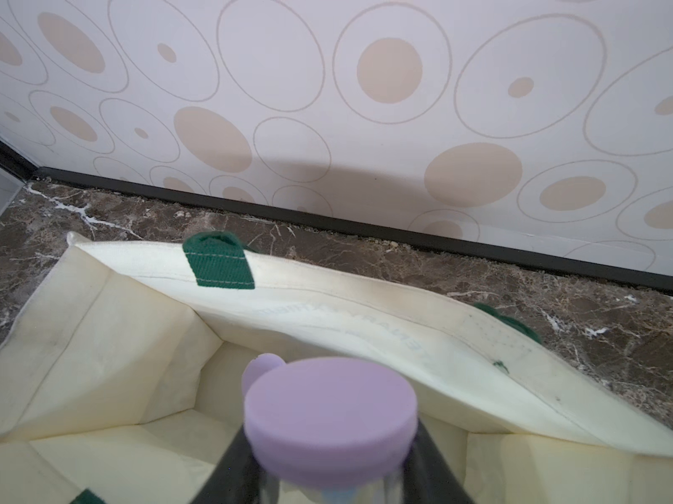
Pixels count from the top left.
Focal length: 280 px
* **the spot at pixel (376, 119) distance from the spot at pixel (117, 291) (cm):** 26.9
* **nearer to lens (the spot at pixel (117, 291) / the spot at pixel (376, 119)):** spot at pixel (117, 291)
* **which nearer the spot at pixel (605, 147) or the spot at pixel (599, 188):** spot at pixel (605, 147)
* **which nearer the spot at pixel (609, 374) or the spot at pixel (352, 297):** spot at pixel (352, 297)
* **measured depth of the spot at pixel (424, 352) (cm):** 19.5
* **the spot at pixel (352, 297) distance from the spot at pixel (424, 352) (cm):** 6.6
